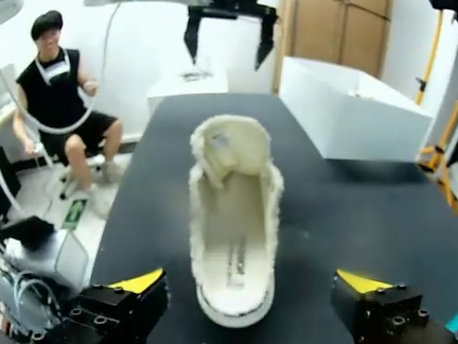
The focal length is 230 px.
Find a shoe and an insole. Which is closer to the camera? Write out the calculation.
Shoe: at (235, 183), depth ≈ 29.3 cm
Insole: at (235, 257), depth ≈ 23.7 cm
Comparison: 23.7 < 29.3
Answer: insole
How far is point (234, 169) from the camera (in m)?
0.29
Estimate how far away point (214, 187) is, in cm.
26.2
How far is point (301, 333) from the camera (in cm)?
19.5
